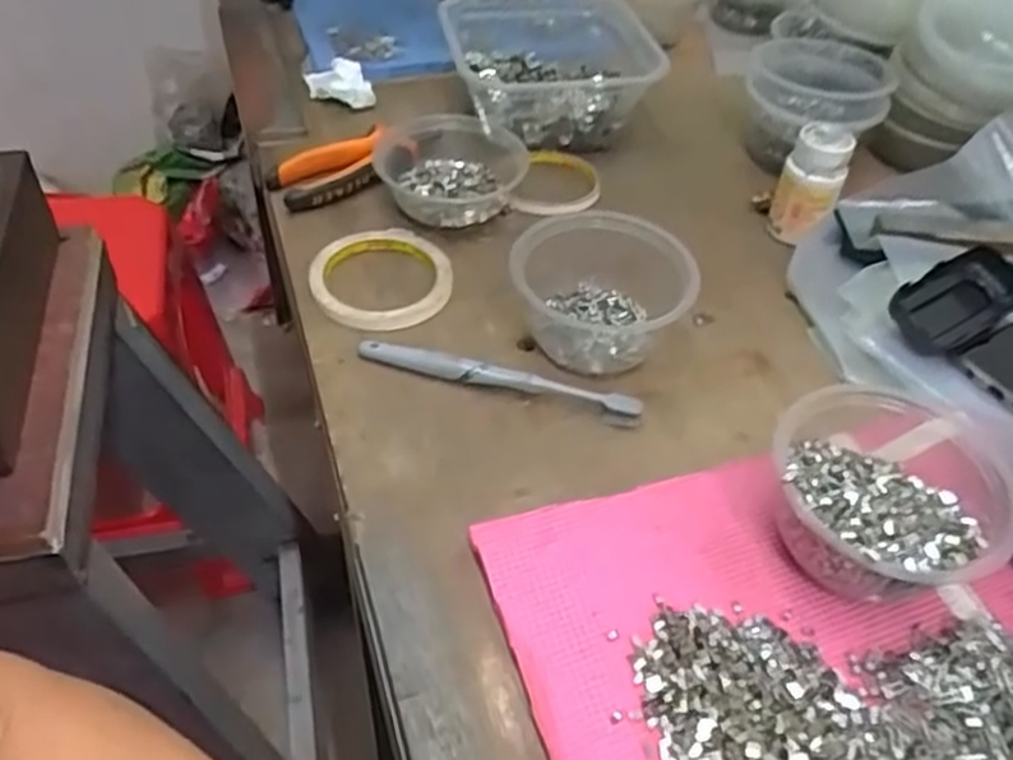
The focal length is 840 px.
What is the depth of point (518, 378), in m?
0.515
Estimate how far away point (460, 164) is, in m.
0.638
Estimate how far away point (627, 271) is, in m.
0.519
